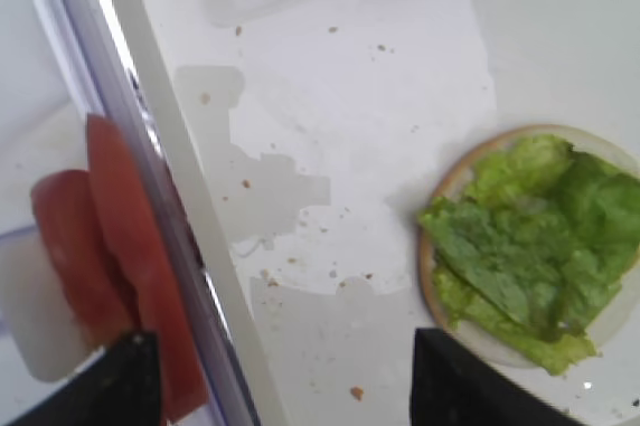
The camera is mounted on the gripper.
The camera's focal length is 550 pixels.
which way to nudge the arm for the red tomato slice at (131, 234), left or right left
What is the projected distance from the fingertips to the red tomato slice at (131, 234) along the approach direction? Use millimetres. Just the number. 25
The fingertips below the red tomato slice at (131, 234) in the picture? yes
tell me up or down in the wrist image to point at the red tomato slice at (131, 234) up
